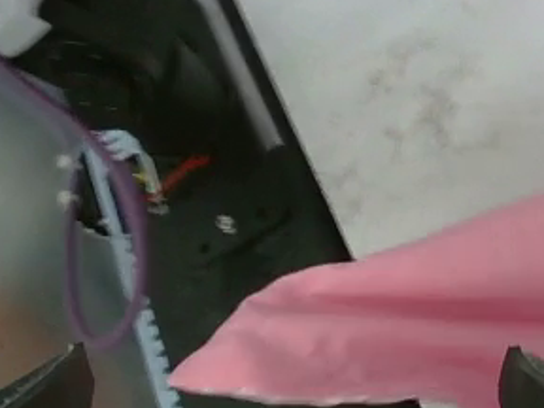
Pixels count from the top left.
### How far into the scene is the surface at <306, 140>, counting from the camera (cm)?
Close to 44.6 cm.

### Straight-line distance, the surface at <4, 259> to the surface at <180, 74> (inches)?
About 8.3 in apart.

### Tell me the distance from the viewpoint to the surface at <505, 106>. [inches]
Roughly 15.5 in from the viewpoint.

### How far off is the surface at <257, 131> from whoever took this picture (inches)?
I'd estimate 18.1 in.

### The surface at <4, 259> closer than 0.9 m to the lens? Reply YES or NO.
YES.

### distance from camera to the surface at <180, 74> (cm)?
The surface at <180, 74> sits about 41.3 cm away.

